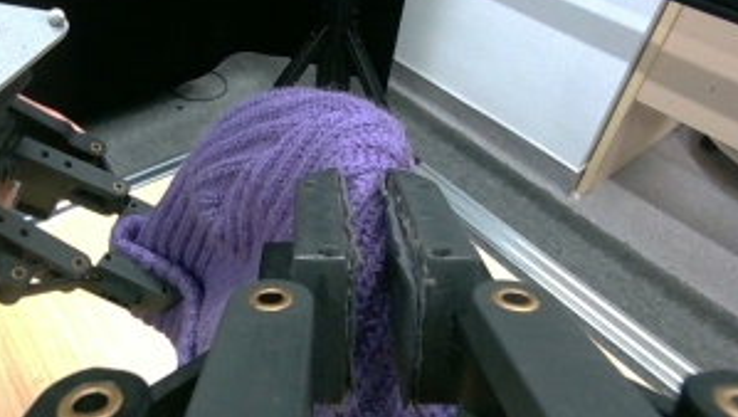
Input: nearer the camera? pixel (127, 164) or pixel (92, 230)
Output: Pixel (92, 230), it seems.
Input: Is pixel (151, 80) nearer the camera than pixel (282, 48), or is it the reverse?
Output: Looks like pixel (151, 80).
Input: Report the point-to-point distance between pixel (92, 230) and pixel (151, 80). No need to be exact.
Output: About 1.3 metres apart.
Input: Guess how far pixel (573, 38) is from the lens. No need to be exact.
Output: About 1.4 metres.
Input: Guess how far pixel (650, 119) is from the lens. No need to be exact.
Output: Looks like 1.6 metres.
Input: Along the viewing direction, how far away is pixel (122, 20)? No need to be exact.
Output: Estimated at 1.4 metres.
